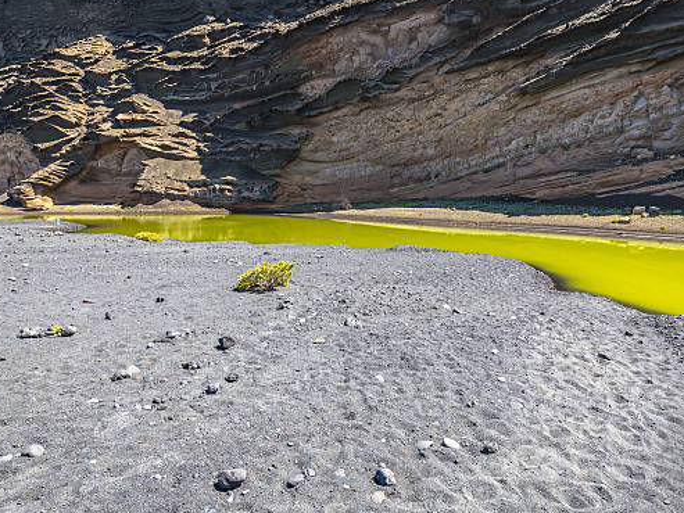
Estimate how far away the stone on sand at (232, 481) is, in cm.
331.9
